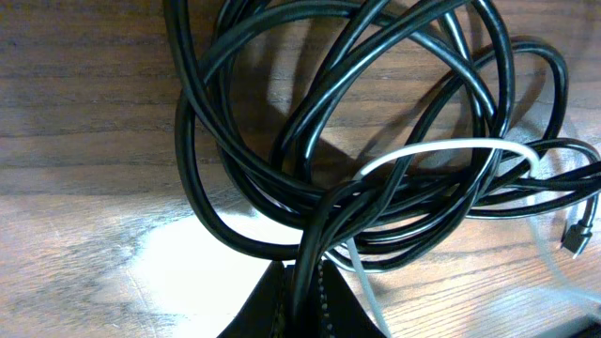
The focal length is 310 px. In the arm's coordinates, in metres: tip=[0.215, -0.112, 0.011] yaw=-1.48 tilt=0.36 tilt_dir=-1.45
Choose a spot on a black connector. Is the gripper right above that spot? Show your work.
Black connector: at (577, 238)
Where the gripper would land: (278, 233)
Error right in the picture ≈ 0.195 m
Error up in the picture ≈ -0.050 m
Picture right, in the arm's axes = (cos(yaw), sin(yaw)) = (cos(-1.48), sin(-1.48)) = (0.091, -0.996)
Picture up, in the arm's axes = (-sin(yaw), cos(yaw)) = (0.996, 0.091)
Move = error right · picture right + error up · picture up = 0.195 · (0.091, -0.996) + (-0.050) · (0.996, 0.091) = (-0.032, -0.199) m
Goal = tip + move = (0.215, -0.112) + (-0.032, -0.199) = (0.183, -0.311) m
Length of the move = √((-0.032)² + (-0.199)²) = 0.202 m
Lined up (within 0.02 m)? 0.202 ≥ 0.02, so no
